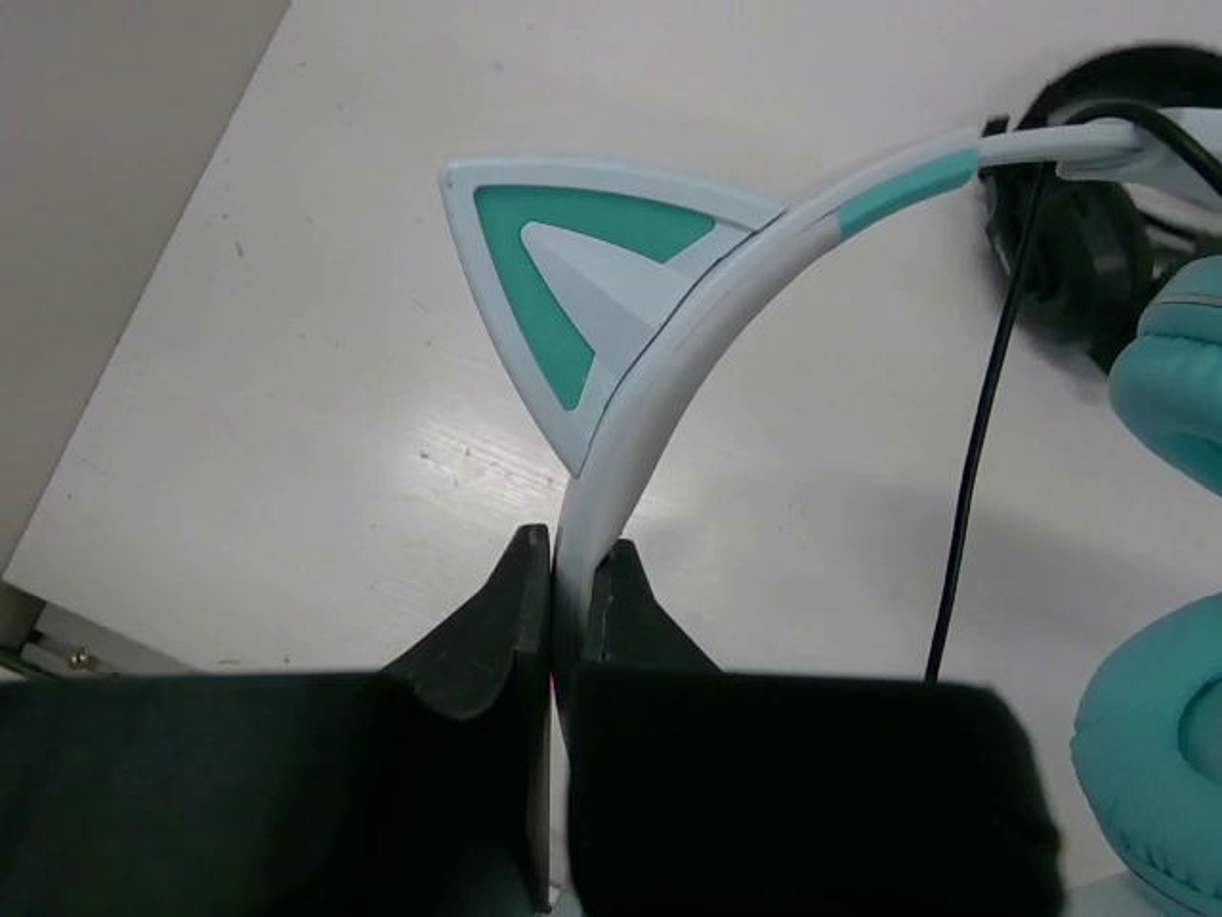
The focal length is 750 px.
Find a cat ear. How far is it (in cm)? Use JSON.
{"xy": [583, 253], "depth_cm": 12.1}
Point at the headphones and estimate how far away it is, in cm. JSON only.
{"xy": [1104, 258], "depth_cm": 35.8}
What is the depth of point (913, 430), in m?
0.420
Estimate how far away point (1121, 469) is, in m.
0.407
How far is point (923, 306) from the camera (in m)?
0.432
